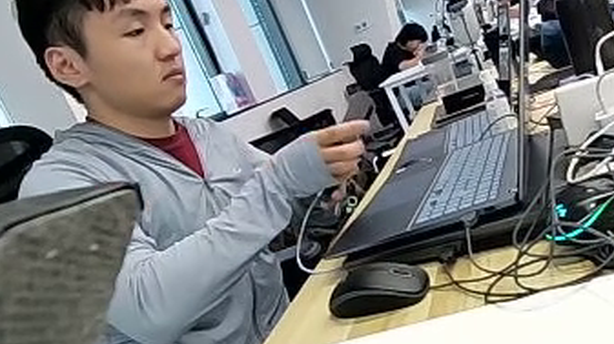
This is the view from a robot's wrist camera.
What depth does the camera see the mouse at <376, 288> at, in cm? Approximately 58.8 cm.
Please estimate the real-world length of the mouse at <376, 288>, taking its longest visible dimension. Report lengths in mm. Approximately 109 mm.
